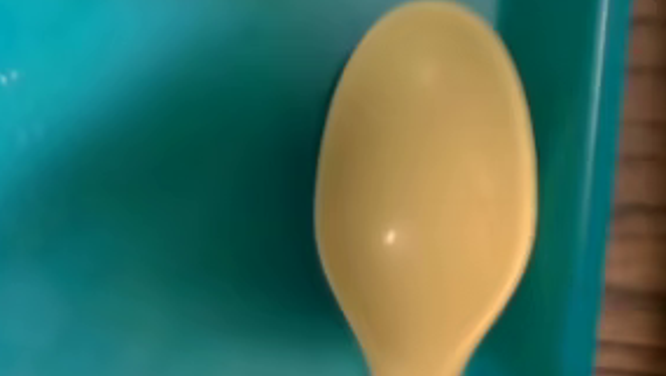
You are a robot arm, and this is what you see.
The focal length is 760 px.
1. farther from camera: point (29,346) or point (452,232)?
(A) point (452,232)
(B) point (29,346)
(B)
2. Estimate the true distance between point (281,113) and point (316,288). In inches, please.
1 inch
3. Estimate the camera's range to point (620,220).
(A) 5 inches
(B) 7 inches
(A)
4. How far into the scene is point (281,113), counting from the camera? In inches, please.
5 inches
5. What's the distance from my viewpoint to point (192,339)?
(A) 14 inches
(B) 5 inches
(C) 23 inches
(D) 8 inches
(B)
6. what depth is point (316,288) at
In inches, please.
5 inches
